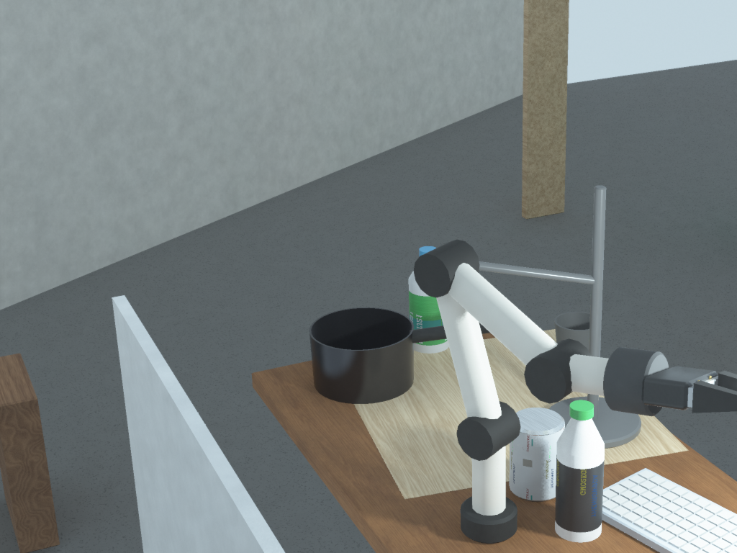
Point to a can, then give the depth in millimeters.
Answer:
(535, 454), 1670 millimeters

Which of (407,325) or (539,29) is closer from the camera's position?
(407,325)

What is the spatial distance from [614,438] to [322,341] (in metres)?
0.523

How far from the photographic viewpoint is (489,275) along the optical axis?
445.9cm

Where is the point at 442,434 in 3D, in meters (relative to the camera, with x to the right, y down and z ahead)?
(0.111, 0.238, 1.885)

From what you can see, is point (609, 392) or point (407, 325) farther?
point (407, 325)

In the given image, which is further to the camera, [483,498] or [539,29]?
[539,29]

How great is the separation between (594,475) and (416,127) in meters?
4.658

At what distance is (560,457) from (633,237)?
10.770 ft

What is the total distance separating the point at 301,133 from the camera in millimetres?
5442

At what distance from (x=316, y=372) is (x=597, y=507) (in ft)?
1.898

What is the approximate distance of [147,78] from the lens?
15.295 ft

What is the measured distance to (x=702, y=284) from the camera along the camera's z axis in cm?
431.3

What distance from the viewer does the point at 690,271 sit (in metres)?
4.420

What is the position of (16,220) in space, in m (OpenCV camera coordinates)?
(-1.213, -0.192, 4.312)

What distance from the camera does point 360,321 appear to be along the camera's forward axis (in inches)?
83.06

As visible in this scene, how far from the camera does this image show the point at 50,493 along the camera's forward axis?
115.07 inches

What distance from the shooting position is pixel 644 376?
4.434ft
